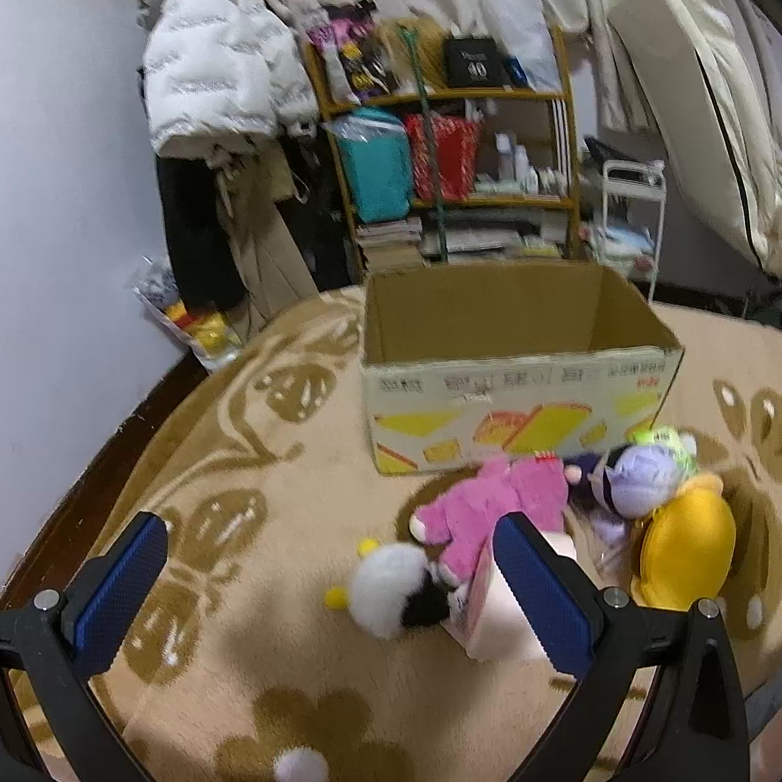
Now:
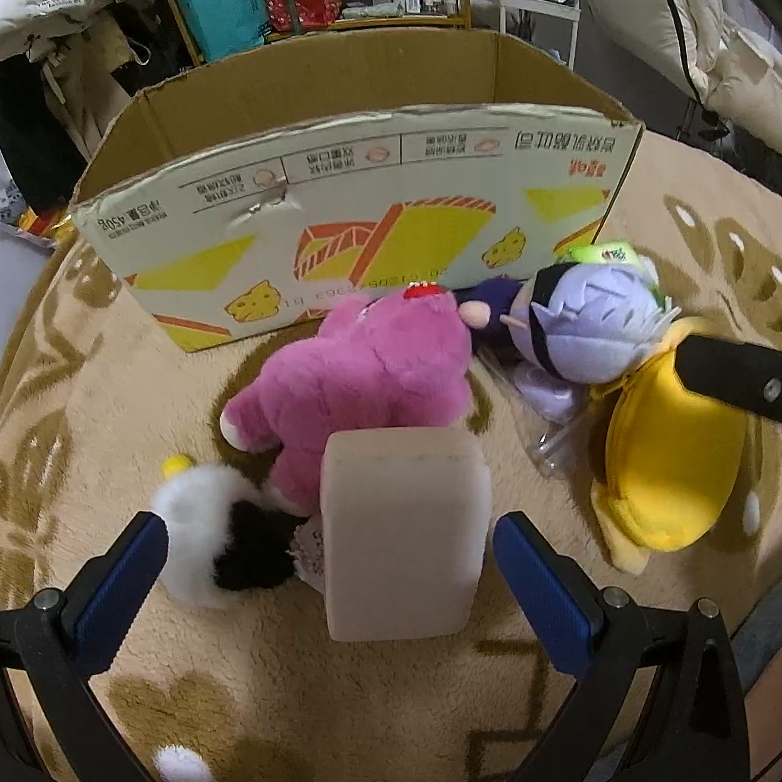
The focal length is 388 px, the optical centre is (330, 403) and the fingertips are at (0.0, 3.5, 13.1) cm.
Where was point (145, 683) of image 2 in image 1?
[298, 695]
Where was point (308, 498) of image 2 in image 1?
[464, 572]
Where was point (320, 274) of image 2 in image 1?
[487, 440]
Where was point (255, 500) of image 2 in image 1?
[431, 571]
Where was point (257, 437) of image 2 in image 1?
[436, 533]
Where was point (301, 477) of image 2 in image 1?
[462, 559]
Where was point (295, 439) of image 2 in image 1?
[464, 536]
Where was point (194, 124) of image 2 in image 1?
[402, 305]
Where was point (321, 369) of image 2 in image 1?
[488, 496]
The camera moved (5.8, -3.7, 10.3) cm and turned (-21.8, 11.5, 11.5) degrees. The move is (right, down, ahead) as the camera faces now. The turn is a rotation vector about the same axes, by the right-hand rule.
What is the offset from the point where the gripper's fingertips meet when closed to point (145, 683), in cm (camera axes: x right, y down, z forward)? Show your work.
Match in image 1: (298, 695)
Lens distortion: too large to triangulate
Estimated depth: about 14.4 cm
Right of the camera: about -9.6 cm
Down from the camera: about 14.5 cm
From the fingertips = (right, down, depth) - fingertips = (-9.6, 14.5, 14.4) - (0.0, 3.5, 13.1) = (-9.6, 11.0, 1.3) cm
Between the fingers? no
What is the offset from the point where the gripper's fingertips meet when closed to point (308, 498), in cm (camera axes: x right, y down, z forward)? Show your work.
Match in image 1: (464, 572)
Lens distortion: too large to triangulate
Estimated depth: about 15.5 cm
Right of the camera = (x - centre x) * depth / focal length = (308 - 330) * 15.5 / 388 = -0.9 cm
Down from the camera = (y - centre y) * depth / focal length = (498 - 403) * 15.5 / 388 = 3.8 cm
From the fingertips = (right, down, depth) - fingertips = (-0.9, 3.8, 15.5) - (0.0, 3.5, 13.1) = (-0.9, 0.3, 2.4) cm
Between the fingers? no
